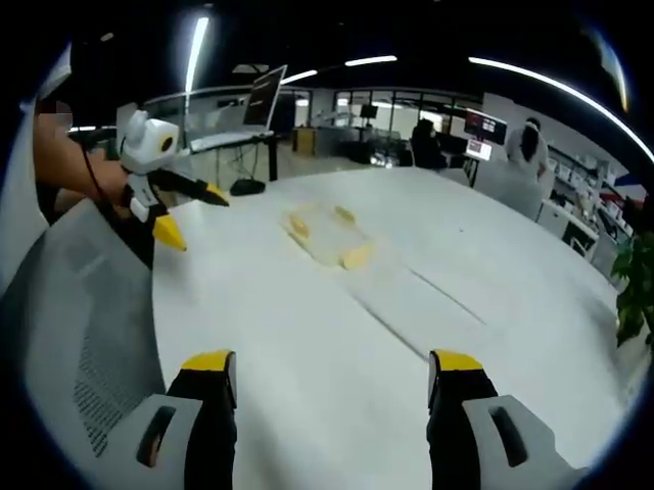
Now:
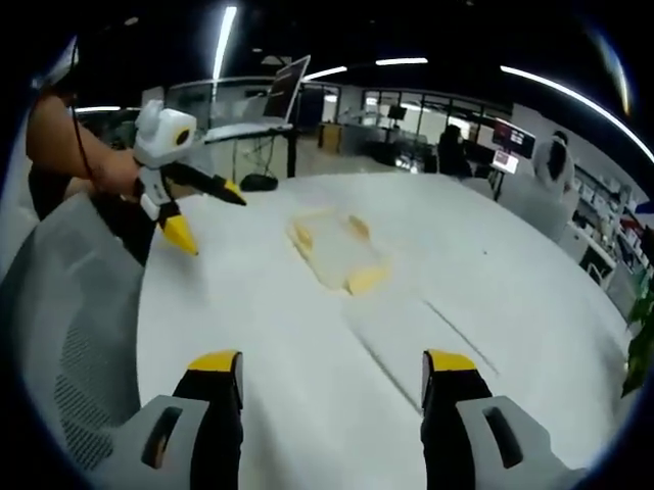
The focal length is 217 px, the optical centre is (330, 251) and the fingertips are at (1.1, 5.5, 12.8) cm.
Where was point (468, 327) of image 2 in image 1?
[458, 290]
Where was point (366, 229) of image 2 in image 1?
[352, 216]
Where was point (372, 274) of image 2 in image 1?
[363, 253]
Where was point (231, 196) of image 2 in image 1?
[215, 199]
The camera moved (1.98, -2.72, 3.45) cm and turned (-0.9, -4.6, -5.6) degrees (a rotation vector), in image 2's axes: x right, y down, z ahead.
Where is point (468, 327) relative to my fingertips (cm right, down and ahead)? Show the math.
Match in image 1: (458, 290)
Lens distortion: too large to triangulate
Depth ~ 22.2 cm
Right of the camera ~ 17.6 cm
Down from the camera ~ 9.7 cm
From the fingertips = (right, down, depth) - fingertips = (17.6, 9.7, 22.2) - (1.1, 5.5, 12.8) = (16.5, 4.2, 9.4) cm
Would closing now pinch that exact spot? no
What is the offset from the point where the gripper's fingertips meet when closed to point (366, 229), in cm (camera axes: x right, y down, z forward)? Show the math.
Match in image 1: (352, 216)
Lens distortion: small
With the camera's turn undone = (352, 216) rotated by (0.9, 4.6, 5.6) degrees = (373, 215)
Shift in y = 215 - 229 = -14 px
Pixels from centre = 215 - 251 = -36 px
Depth = (focal length * move down - pixels from centre * move ahead) / shift = (217 * (-2.72) - (-36) * 3.45) / (-14) = (-590.24 - (-124.2)) / (-14) = -466.04 / (-14) = 33.3 cm
Right of the camera = (x - centre x) * depth / focal length = (366 - 330) * 33.3 / 217 = 5.5 cm
Down from the camera = (y - centre y) * depth / focal length = (229 - 251) * 33.3 / 217 = -3.4 cm
From the fingertips = (right, down, depth) - fingertips = (5.5, -3.4, 33.3) - (1.1, 5.5, 12.8) = (4.4, -8.9, 20.5) cm
Would closing now pinch that exact spot? no
